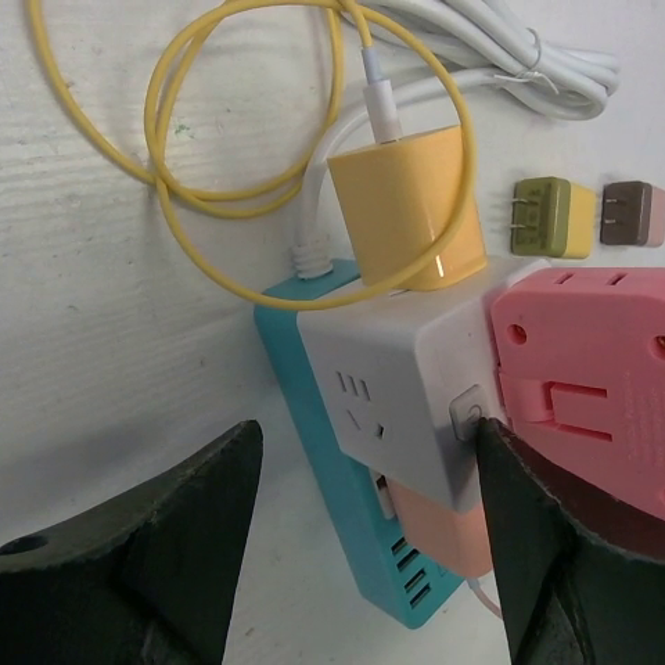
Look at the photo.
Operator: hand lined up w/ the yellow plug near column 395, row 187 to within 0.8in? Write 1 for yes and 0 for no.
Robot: 0
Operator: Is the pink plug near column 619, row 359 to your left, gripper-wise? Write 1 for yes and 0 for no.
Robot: 0
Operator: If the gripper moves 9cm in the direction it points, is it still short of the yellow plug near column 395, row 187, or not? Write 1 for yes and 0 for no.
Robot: 0
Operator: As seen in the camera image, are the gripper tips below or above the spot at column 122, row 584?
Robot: above
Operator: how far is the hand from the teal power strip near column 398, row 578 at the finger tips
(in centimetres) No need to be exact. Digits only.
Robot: 11
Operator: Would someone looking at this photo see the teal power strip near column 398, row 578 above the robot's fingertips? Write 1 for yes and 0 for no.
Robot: 0
